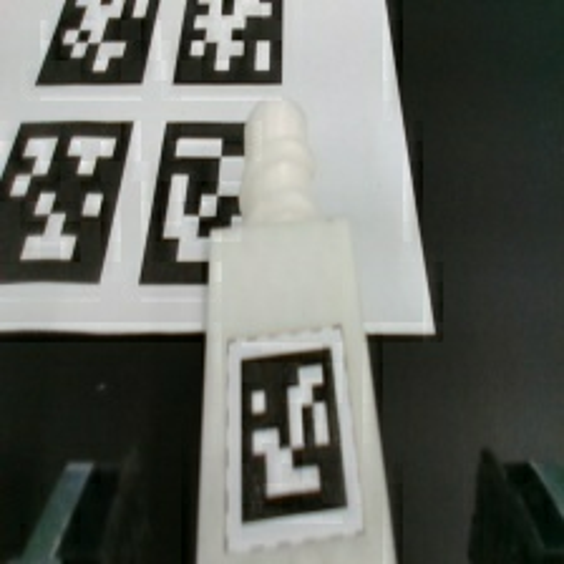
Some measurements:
What's the spatial distance between the white block leg at column 285, row 378 and the spot at column 137, row 416? A rough figure will do. Answer in a sentence.
That's roughly 6 centimetres.
Where in the image can you see the marker board?
column 101, row 177
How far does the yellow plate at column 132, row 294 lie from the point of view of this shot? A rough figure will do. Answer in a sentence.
I don't see a yellow plate.
